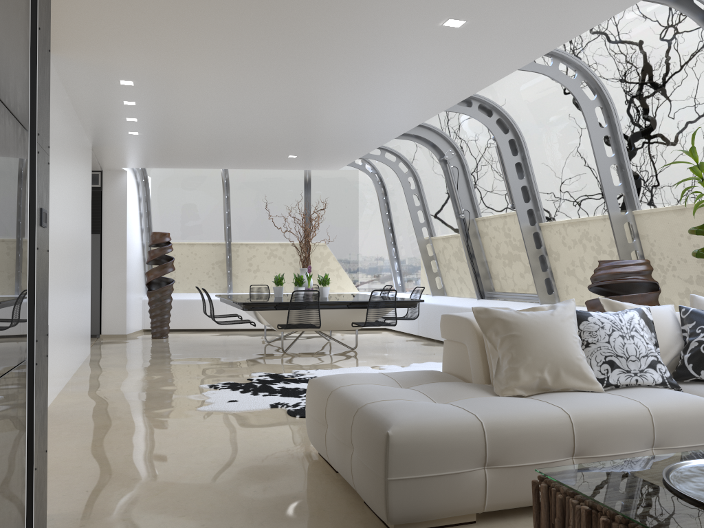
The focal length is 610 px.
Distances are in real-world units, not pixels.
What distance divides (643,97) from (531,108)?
151cm

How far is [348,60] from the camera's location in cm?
512

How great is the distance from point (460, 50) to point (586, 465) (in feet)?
12.0

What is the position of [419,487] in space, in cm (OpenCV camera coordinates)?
(28, 93, 254)

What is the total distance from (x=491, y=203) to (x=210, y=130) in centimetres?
391

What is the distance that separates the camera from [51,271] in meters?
5.18

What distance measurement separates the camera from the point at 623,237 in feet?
20.0

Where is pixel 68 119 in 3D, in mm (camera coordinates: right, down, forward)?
(-2877, -1461, 6186)

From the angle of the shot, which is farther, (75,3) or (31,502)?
(75,3)

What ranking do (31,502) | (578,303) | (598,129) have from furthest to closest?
1. (578,303)
2. (598,129)
3. (31,502)

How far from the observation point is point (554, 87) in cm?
645

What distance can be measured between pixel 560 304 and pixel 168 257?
848 cm

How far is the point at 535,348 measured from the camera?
3.22 meters

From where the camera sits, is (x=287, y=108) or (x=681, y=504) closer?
(x=681, y=504)

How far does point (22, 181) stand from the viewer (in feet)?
6.53

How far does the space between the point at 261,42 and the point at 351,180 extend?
23.2 ft

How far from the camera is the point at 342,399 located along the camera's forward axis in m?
3.19

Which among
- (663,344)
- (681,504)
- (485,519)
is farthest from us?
(663,344)

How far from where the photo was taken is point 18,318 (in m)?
1.94

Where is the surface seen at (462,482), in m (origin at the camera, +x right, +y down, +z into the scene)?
(0.47, 0.93, 2.60)

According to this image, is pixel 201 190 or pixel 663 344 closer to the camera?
pixel 663 344

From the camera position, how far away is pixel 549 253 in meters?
7.52

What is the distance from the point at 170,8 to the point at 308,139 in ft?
13.3
